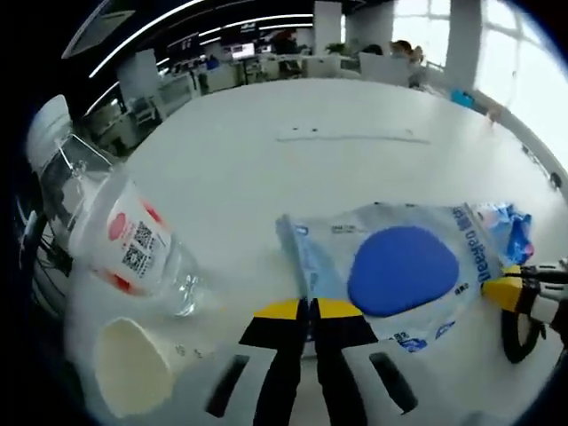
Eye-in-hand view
> which is nearer, the spot at (x=417, y=318) or the spot at (x=392, y=161)
the spot at (x=417, y=318)
> Compared with the spot at (x=286, y=72), is the spot at (x=446, y=271) farther from the camera?
nope
> The spot at (x=185, y=331) — depth? Don't use digits.
eleven centimetres
